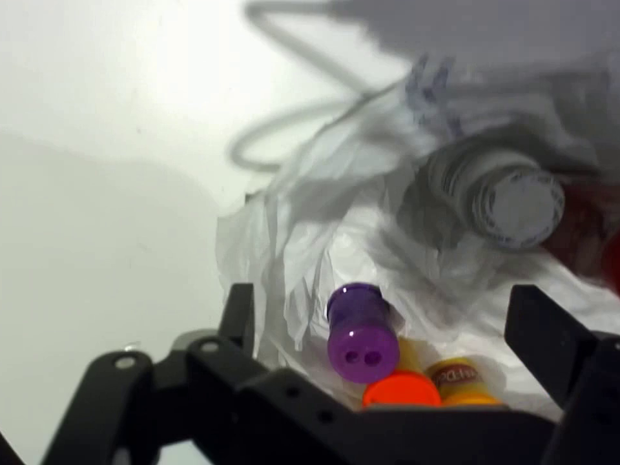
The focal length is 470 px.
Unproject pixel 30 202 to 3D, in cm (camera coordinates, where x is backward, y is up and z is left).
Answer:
(-32.5, 2.1, 19.6)

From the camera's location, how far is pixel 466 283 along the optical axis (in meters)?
0.314

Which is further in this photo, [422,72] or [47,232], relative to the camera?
[47,232]

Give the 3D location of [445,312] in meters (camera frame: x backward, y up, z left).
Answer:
(-0.325, -0.054, -0.092)

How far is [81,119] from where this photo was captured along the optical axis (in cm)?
30.2

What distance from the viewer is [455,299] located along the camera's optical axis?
12.53 inches

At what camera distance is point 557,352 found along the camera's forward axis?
13.3 centimetres

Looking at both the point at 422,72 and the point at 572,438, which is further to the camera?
the point at 422,72

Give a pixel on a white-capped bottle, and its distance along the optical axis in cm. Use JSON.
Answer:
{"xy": [520, 207], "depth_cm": 23.1}

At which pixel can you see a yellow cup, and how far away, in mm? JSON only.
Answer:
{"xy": [455, 378], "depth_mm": 340}

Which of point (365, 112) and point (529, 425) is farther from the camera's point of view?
point (365, 112)

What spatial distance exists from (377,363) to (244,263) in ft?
0.362

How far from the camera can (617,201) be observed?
24.3cm

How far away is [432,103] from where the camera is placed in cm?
22.8

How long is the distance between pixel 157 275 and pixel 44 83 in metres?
0.146

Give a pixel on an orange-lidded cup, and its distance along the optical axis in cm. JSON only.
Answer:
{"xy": [402, 389], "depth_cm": 30.9}

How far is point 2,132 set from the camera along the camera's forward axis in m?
0.307

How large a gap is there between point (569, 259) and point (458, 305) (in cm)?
8.0

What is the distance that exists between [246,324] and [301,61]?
0.677ft

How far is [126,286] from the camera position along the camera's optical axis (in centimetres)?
34.8

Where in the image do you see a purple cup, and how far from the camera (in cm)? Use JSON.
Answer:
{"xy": [361, 349], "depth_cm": 29.6}
